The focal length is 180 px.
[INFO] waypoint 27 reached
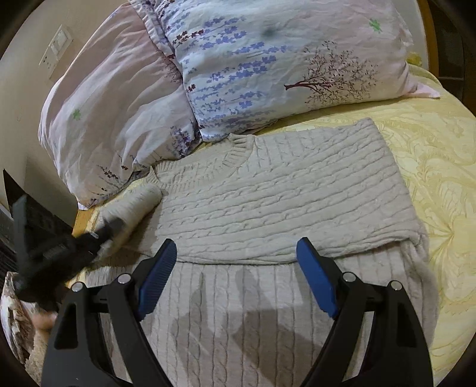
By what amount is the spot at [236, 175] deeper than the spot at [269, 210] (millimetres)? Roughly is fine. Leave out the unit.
50
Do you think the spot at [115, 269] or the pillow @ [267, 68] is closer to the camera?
pillow @ [267, 68]
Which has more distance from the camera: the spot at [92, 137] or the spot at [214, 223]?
spot at [92, 137]
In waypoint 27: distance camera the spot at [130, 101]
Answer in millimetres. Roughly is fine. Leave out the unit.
250
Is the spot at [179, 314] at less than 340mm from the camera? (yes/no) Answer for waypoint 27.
yes
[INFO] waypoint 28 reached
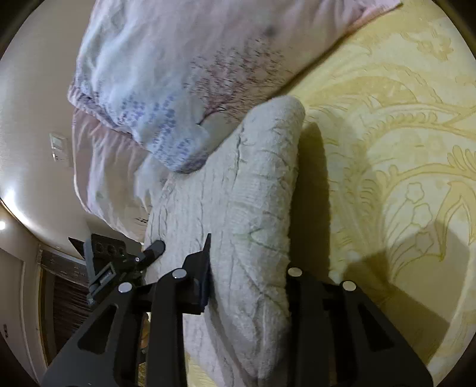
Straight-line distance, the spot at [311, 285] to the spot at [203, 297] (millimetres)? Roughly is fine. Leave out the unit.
50
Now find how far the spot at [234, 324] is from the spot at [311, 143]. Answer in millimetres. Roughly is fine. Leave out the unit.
139
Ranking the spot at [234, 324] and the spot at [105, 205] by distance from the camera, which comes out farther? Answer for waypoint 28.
spot at [105, 205]
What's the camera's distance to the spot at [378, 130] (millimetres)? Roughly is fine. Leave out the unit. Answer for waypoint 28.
87
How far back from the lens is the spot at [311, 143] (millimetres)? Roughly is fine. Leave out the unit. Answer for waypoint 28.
138
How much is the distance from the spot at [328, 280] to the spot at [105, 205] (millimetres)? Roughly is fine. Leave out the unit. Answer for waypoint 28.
537
